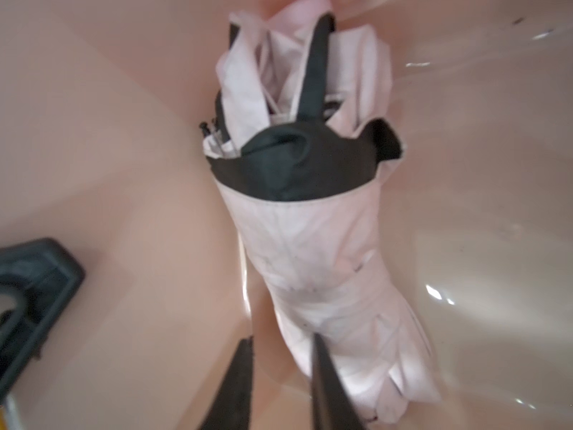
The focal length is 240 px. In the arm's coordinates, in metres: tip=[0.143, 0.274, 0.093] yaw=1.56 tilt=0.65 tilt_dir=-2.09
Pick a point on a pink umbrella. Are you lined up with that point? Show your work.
Pink umbrella: at (316, 260)
Going straight down, the gripper lands at: (290, 342)
Error right in the picture: about 0.015 m
Error up in the picture: about 0.039 m
Picture right, in the arm's axes = (cos(yaw), sin(yaw)) = (cos(1.56), sin(1.56)) = (0.011, 1.000)
Picture up, in the arm's axes = (-sin(yaw), cos(yaw)) = (-1.000, 0.011)
Move = error right * picture right + error up * picture up = 0.015 * (0.011, 1.000) + 0.039 * (-1.000, 0.011) = (-0.039, 0.015) m
New position = tip + move = (0.143, 0.274) + (-0.039, 0.015) = (0.104, 0.289) m
Distance to move = sqrt((-0.039)^2 + 0.015^2) = 0.042 m
Lined up (within 0.02 m)? 0.042 >= 0.02, so no
